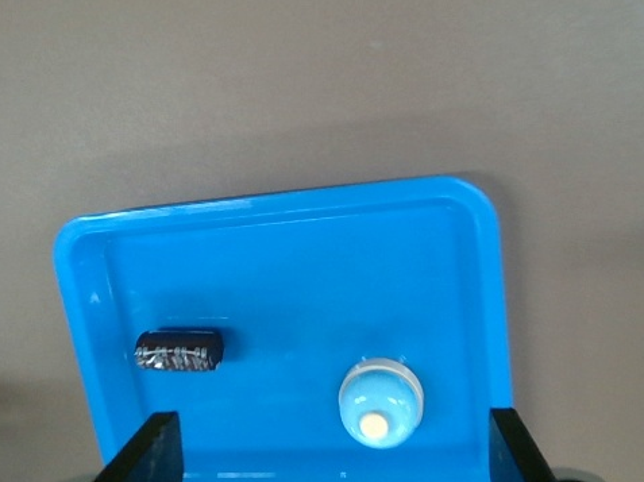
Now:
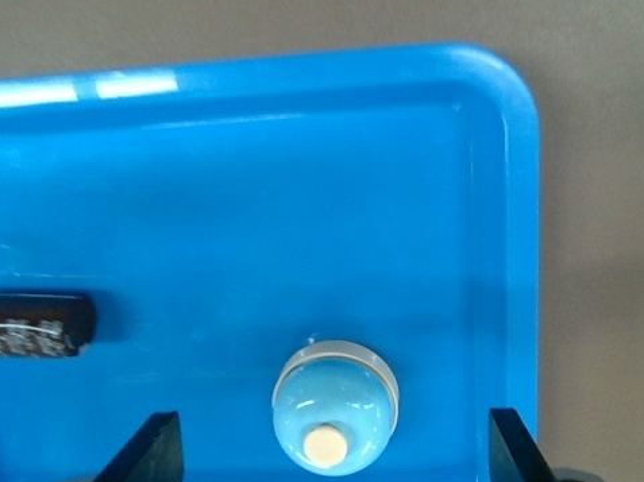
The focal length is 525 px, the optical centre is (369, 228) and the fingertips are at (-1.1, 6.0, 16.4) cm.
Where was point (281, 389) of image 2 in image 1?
[344, 390]
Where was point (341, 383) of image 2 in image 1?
[383, 386]
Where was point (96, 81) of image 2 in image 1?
[232, 206]
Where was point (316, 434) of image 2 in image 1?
[368, 419]
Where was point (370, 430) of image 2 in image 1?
[403, 417]
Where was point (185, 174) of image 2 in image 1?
[281, 254]
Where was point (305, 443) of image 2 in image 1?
[361, 425]
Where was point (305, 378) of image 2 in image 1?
[360, 383]
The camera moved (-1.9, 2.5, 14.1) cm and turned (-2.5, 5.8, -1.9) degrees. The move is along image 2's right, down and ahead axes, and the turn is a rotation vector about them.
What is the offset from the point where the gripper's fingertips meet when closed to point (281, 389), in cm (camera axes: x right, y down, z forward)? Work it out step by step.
In image 1: (344, 390)
Lens distortion: small
Corrected for the turn = (344, 390) rotated by (2.5, -5.8, 1.9) degrees = (286, 365)
Parallax in y = 365 - 389 = -24 px
Pixels from centre = 365 - 228 = 137 px
Depth = (focal length * move down - pixels from centre * move ahead) / parallax = (525 * 2.5 - 137 * 14.1) / (-24) = (1312.5 - 1931.7) / (-24) = -619.2 / (-24) = 25.8 cm
Right of the camera = (x - centre x) * depth / focal length = (281 - 369) * 25.8 / 525 = -4.3 cm
Down from the camera = (y - centre y) * depth / focal length = (389 - 228) * 25.8 / 525 = 7.9 cm
Offset = (right, down, depth) - fingertips = (-4.3, 7.9, 25.8) - (-1.1, 6.0, 16.4) = (-3.2, 1.9, 9.4) cm
Between the fingers? no
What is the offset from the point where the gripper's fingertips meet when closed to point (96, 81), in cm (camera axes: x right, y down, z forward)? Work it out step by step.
In image 1: (232, 206)
Lens distortion: small
Corrected for the turn = (232, 206) rotated by (2.5, -5.8, 1.9) degrees = (174, 176)
Parallax in y = 176 - 81 = 95 px
Pixels from centre = 176 - 228 = -52 px
Depth = (focal length * move down - pixels from centre * move ahead) / parallax = (525 * 2.5 - (-52) * 14.1) / 95 = (1312.5 - (-733.2)) / 95 = 2045.7 / 95 = 21.5 cm
Right of the camera = (x - centre x) * depth / focal length = (96 - 369) * 21.5 / 525 = -11.2 cm
Down from the camera = (y - centre y) * depth / focal length = (81 - 228) * 21.5 / 525 = -6.0 cm
Offset = (right, down, depth) - fingertips = (-11.2, -6.0, 21.5) - (-1.1, 6.0, 16.4) = (-10.1, -12.0, 5.1) cm
Between the fingers? no
